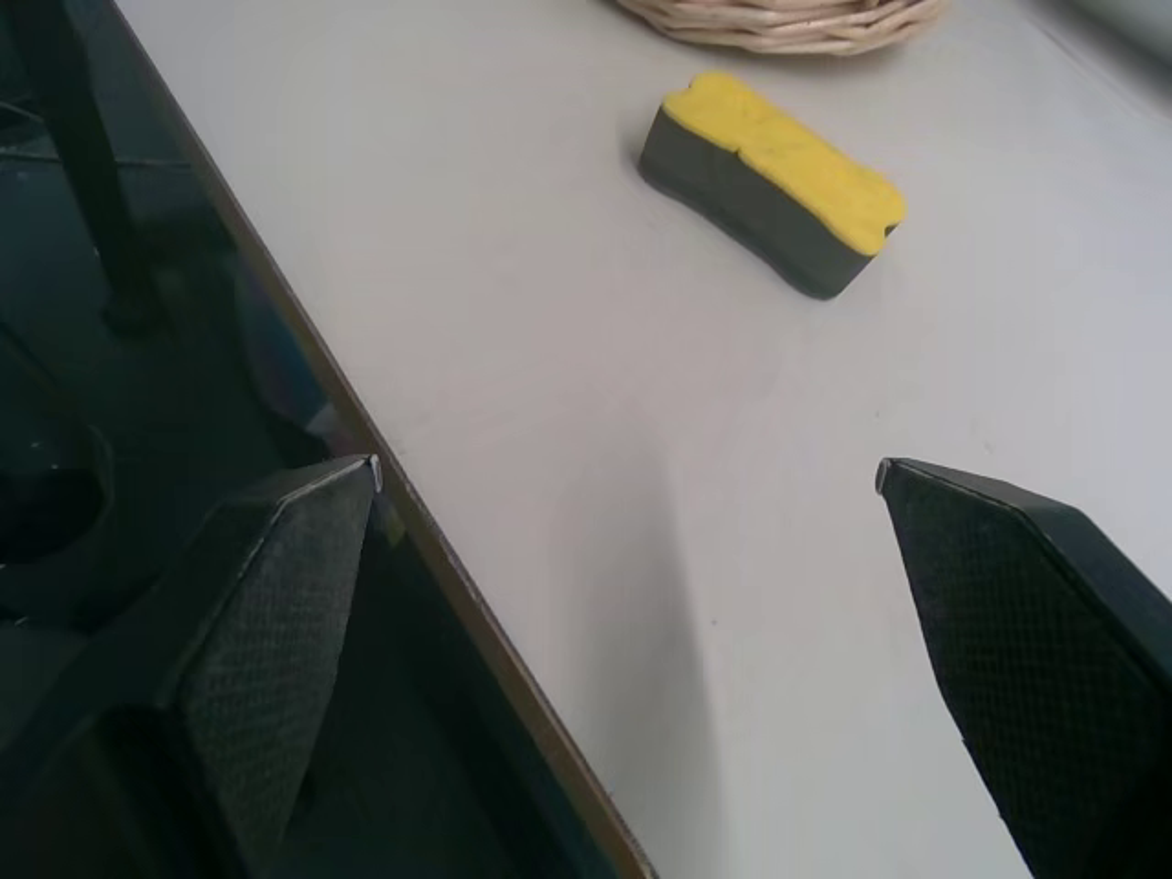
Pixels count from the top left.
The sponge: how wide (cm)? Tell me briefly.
About 3.7 cm.

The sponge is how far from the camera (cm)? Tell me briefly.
The depth is 19.9 cm.

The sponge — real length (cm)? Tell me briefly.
Somewhere around 7.2 cm.

